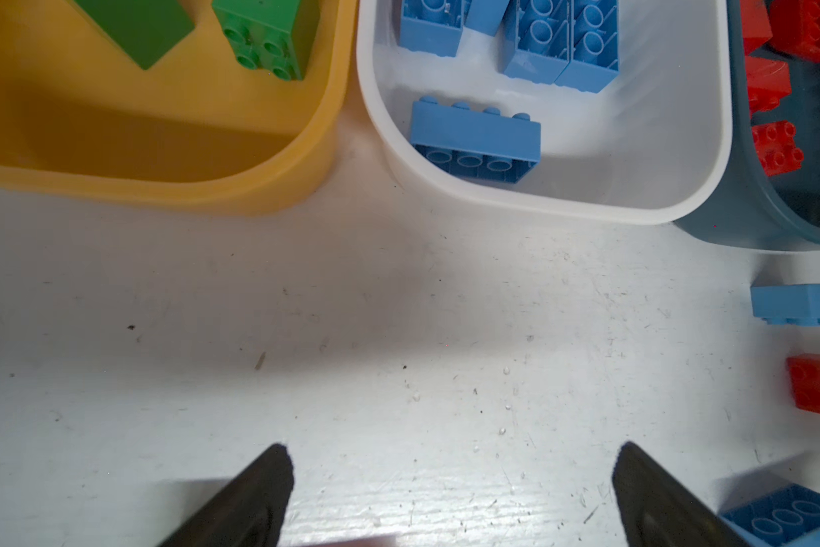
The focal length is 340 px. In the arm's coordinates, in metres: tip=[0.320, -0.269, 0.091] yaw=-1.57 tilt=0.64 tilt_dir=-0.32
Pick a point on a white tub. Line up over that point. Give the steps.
White tub: pixel (637, 143)
Where the gripper would land: (411, 396)
Error right in the image ≈ 0.127 m
Error up in the image ≈ 0.129 m
Image right, in the arm's axes = (cos(yaw), sin(yaw)) = (cos(-1.57), sin(-1.57)) = (0.001, -1.000)
Image up, in the arm's axes = (-sin(yaw), cos(yaw)) = (1.000, 0.001)
Move = error right · image right + error up · image up = 0.127 · (0.001, -1.000) + 0.129 · (1.000, 0.001) = (0.129, -0.127) m
Target = tip + move = (0.320, -0.269) + (0.129, -0.127) = (0.449, -0.396) m
Distance to move = √(0.129² + (-0.127)²) = 0.181 m
Lined up already (within 0.02 m)? 0.181 ≥ 0.02, so no
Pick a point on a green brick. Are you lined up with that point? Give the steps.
Green brick: pixel (131, 3)
Where the gripper would land: (411, 396)
Error right in the image ≈ -0.120 m
Error up in the image ≈ 0.156 m
Image right, in the arm's axes = (cos(yaw), sin(yaw)) = (cos(-1.57), sin(-1.57)) = (0.001, -1.000)
Image up, in the arm's axes = (-sin(yaw), cos(yaw)) = (1.000, 0.001)
Move = error right · image right + error up · image up = -0.120 · (0.001, -1.000) + 0.156 · (1.000, 0.001) = (0.156, 0.120) m
Target = tip + move = (0.320, -0.269) + (0.156, 0.120) = (0.476, -0.149) m
Distance to move = √(0.156² + 0.120²) = 0.197 m
Lined up (within 0.02 m)? 0.197 ≥ 0.02, so no
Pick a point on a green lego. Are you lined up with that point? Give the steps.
Green lego: pixel (264, 5)
Where the gripper would land: (411, 396)
Error right in the image ≈ -0.069 m
Error up in the image ≈ 0.161 m
Image right, in the arm's axes = (cos(yaw), sin(yaw)) = (cos(-1.57), sin(-1.57)) = (0.001, -1.000)
Image up, in the arm's axes = (-sin(yaw), cos(yaw)) = (1.000, 0.001)
Move = error right · image right + error up · image up = -0.069 · (0.001, -1.000) + 0.161 · (1.000, 0.001) = (0.161, 0.069) m
Target = tip + move = (0.320, -0.269) + (0.161, 0.069) = (0.481, -0.200) m
Distance to move = √(0.161² + 0.069²) = 0.175 m
Lined up (within 0.02 m)? 0.175 ≥ 0.02, so no
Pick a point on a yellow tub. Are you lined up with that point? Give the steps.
Yellow tub: pixel (194, 134)
Where the gripper would land: (411, 396)
Error right in the image ≈ -0.106 m
Error up in the image ≈ 0.119 m
Image right, in the arm's axes = (cos(yaw), sin(yaw)) = (cos(-1.57), sin(-1.57)) = (0.001, -1.000)
Image up, in the arm's axes = (-sin(yaw), cos(yaw)) = (1.000, 0.001)
Move = error right · image right + error up · image up = -0.106 · (0.001, -1.000) + 0.119 · (1.000, 0.001) = (0.119, 0.106) m
Target = tip + move = (0.320, -0.269) + (0.119, 0.106) = (0.439, -0.163) m
Distance to move = √(0.119² + 0.106²) = 0.159 m
Lined up (within 0.02 m)? 0.159 ≥ 0.02, so no
